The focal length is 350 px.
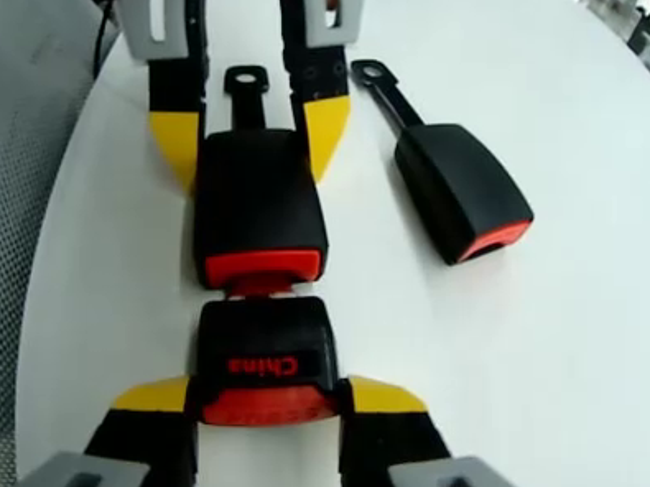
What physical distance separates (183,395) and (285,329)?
0.139ft

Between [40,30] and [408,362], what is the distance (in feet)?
0.999

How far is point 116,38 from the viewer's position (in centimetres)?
22.0

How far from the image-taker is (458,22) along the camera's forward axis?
308 mm

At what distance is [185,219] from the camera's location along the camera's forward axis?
15.3cm

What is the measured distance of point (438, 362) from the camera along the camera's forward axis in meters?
0.141

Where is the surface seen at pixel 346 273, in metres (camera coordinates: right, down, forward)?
(0.010, 0.013, 0.153)

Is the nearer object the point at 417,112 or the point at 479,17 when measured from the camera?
the point at 417,112

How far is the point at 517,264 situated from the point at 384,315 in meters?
0.087

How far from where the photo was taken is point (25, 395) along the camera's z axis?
3.92 inches

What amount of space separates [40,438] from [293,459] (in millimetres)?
108

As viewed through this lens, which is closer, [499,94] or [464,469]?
[464,469]

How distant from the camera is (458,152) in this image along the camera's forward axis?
0.165 m

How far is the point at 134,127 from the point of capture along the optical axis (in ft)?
0.569

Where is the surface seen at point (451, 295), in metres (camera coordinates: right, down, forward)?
(0.061, 0.024, 0.157)

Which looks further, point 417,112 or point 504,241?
point 417,112

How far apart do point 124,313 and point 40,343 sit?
4.6 cm

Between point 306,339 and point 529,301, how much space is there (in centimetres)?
12.5

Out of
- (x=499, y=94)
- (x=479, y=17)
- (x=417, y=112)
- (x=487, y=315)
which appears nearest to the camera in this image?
(x=487, y=315)

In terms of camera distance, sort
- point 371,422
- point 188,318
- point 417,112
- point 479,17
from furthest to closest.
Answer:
point 479,17
point 417,112
point 188,318
point 371,422

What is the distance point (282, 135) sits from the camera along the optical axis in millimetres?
154

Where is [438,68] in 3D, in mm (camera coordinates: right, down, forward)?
(98, -138, 247)

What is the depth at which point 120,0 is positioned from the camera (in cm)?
8.6
